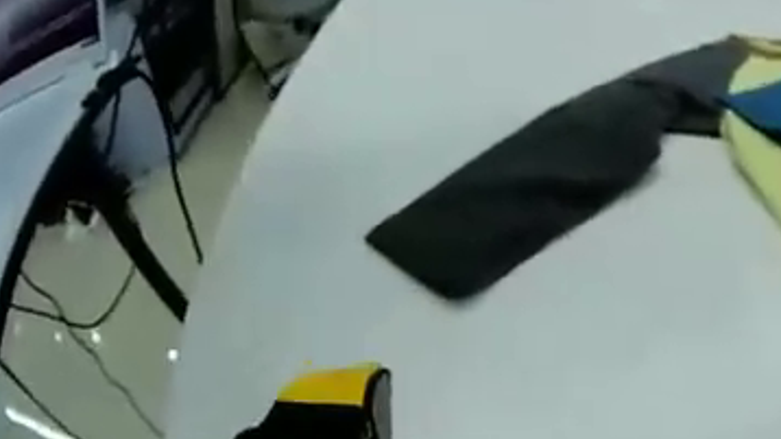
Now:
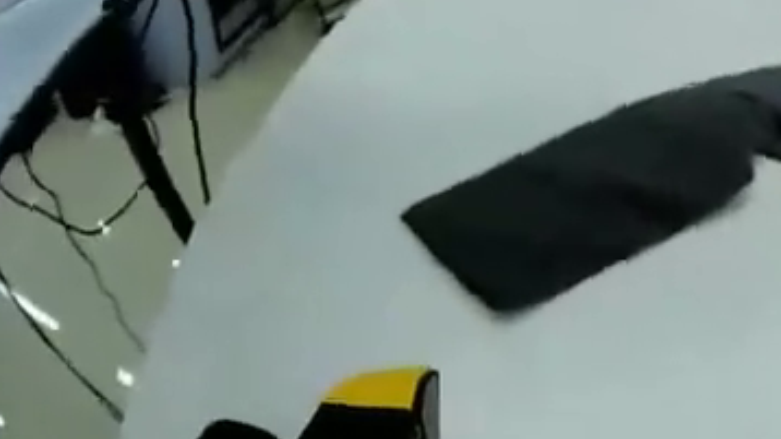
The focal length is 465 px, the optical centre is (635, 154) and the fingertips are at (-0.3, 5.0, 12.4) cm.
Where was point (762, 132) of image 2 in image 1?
[666, 112]
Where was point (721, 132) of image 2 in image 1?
[630, 119]
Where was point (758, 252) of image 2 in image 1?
[678, 218]
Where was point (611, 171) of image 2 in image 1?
[537, 169]
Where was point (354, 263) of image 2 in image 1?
[332, 285]
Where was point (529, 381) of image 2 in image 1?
[486, 352]
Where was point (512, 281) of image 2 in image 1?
[462, 274]
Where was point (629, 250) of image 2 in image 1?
[557, 232]
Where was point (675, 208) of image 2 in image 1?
[591, 193]
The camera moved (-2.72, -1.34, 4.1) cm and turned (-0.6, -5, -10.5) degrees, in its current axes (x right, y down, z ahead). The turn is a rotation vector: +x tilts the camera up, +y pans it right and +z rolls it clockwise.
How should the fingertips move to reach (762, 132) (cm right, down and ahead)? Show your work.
In image 1: (666, 112)
Lens distortion: too large to triangulate
Depth ~ 33.5 cm
Right of the camera ~ 9.4 cm
Down from the camera ~ -1.6 cm
From the fingertips = (right, down, depth) - fingertips = (9.4, -1.6, 33.5) - (-0.3, 5.0, 12.4) = (9.7, -6.6, 21.1) cm
Would the fingertips close on that exact spot? no
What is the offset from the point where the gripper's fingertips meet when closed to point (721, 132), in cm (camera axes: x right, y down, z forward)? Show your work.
In image 1: (630, 119)
Lens distortion: small
Without the rotation = (630, 119) rotated by (0.6, 5, 10.5) degrees = (677, 117)
Parallax in x = 677 - 721 = -44 px
Pixels from centre = 677 - 635 = 42 px
Depth = (focal length * move right - pixels from centre * move ahead) / parallax = (465 * (-2.72) - 42 * 4.1) / (-44) = (-1264.8 - 172.2) / (-44) = -1437 / (-44) = 32.7 cm
Right of the camera = (x - centre x) * depth / focal length = (721 - 635) * 32.7 / 465 = 6.0 cm
Down from the camera = (y - centre y) * depth / focal length = (132 - 154) * 32.7 / 465 = -1.5 cm
From the fingertips = (right, down, depth) - fingertips = (6.0, -1.5, 32.7) - (-0.3, 5.0, 12.4) = (6.3, -6.5, 20.3) cm
Would the fingertips close on that exact spot? no
